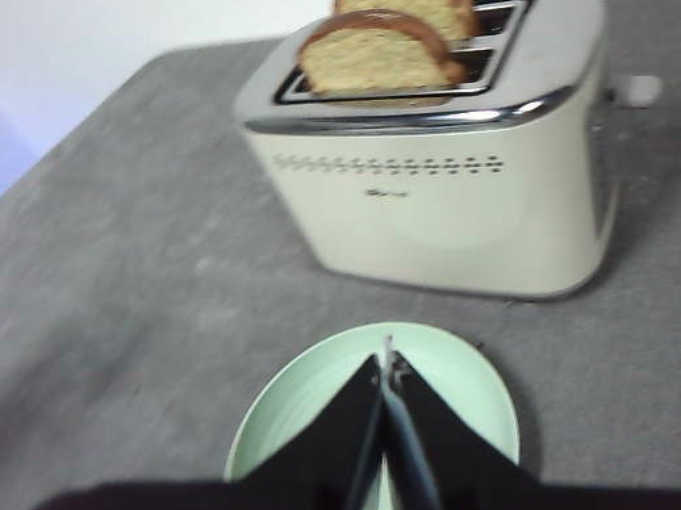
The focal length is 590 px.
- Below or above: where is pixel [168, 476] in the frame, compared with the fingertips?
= below
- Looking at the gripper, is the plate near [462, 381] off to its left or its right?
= right
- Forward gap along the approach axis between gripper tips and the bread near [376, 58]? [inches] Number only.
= 10.7
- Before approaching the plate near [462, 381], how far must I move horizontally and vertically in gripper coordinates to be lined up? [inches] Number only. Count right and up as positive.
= [2.1, -6.4]
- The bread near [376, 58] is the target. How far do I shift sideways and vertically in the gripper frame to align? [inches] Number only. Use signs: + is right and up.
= [-0.2, 2.1]
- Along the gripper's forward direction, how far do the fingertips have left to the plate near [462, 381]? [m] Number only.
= 0.240
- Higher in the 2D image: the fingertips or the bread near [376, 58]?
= the bread near [376, 58]
